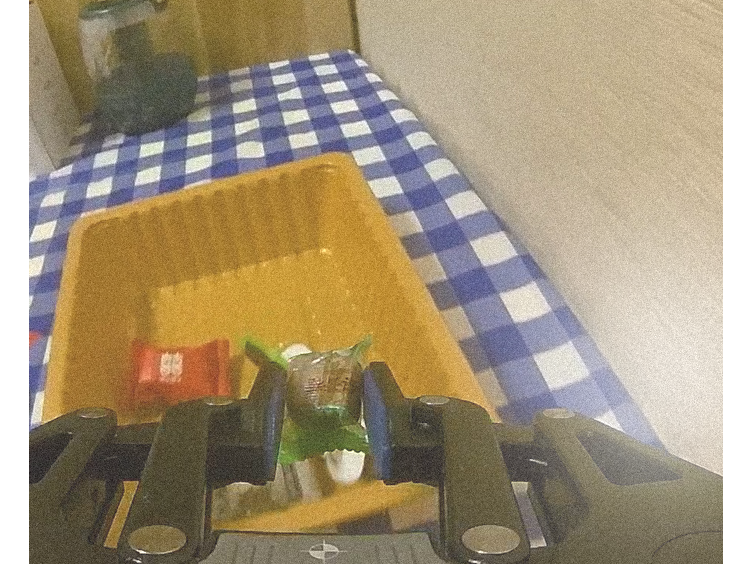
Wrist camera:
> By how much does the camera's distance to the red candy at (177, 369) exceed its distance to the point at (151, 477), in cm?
25.4 cm
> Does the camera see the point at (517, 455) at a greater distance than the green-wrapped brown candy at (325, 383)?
nope
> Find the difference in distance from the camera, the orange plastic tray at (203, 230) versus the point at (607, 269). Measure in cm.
8.3 cm
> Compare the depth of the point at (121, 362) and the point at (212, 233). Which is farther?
the point at (212, 233)
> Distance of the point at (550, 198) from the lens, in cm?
36.8 cm
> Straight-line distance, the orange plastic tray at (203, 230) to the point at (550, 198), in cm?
24.8 cm
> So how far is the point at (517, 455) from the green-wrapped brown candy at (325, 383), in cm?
5.7 cm
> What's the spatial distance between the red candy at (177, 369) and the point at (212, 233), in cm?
12.3 cm
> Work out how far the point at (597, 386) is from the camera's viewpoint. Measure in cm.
32.1 cm
